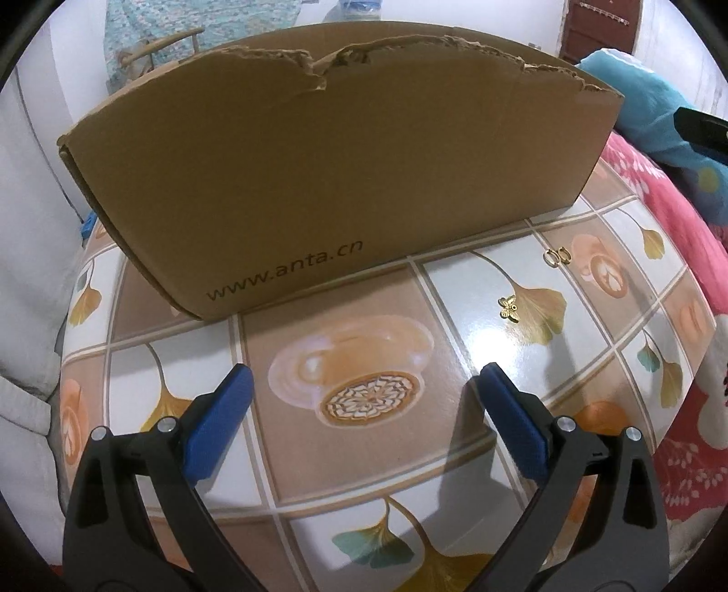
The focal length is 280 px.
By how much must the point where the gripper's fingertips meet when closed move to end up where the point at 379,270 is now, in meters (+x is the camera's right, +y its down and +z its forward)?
(0.007, -0.045, 0.017)

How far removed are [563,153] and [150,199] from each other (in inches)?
8.08

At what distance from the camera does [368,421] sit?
4.13 inches

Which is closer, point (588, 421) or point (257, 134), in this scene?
point (257, 134)

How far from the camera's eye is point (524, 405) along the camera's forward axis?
75mm

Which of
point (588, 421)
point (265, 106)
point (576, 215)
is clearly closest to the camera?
point (265, 106)

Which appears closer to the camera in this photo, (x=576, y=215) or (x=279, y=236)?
(x=279, y=236)

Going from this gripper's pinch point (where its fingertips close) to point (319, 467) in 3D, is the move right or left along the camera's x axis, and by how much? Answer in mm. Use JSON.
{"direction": "left", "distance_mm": 18}

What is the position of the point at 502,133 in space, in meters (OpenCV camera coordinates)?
(0.060, -0.069, 0.098)

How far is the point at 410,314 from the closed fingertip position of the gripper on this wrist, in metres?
0.032

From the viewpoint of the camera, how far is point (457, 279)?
14.4cm

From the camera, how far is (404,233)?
13.5cm

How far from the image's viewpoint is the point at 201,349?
121 millimetres

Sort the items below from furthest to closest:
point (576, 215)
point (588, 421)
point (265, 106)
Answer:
point (576, 215)
point (588, 421)
point (265, 106)

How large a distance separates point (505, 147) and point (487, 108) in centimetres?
2.9

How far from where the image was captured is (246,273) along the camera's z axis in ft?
0.371

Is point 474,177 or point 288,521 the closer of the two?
point 288,521

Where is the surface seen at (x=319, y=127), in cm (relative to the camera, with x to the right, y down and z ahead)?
(-1.4, -4.8, 7.2)

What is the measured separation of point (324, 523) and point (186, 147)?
0.137 meters

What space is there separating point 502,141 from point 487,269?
0.072m

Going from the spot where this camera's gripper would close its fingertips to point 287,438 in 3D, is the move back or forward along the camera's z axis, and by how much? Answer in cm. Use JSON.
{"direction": "back", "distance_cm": 3.0}

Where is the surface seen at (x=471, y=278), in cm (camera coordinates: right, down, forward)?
(5.7, -0.6, 14.5)

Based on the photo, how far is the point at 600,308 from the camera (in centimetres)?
13.2

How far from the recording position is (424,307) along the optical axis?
13.5cm

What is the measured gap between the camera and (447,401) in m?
0.109

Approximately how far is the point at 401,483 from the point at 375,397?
0.039 meters
